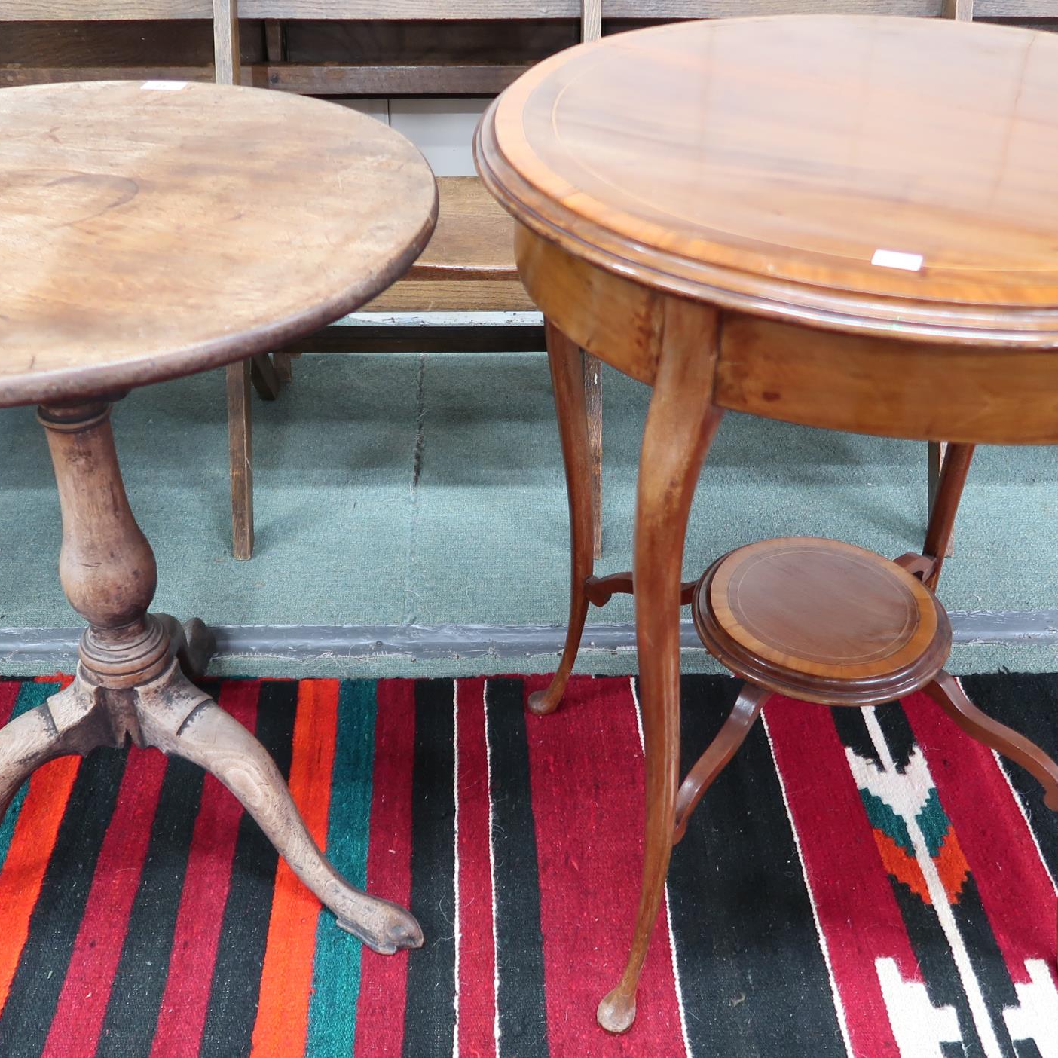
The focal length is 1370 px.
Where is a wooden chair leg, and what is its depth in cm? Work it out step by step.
Position in the image: (663, 599)
Edge pixels: (624, 1028), (686, 305)
Span in pixels = √((686 - 624)² + (1028 - 305)²) = 726 px
Physical span ≈ 59.3 cm
Distance = focal length · physical span / span in pixels = 1370 · 59.3 / 726 = 111.9 cm
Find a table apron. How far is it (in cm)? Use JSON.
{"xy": [927, 369], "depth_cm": 98.1}
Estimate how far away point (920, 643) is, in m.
1.493
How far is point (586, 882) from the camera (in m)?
1.582
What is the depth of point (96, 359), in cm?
102.2
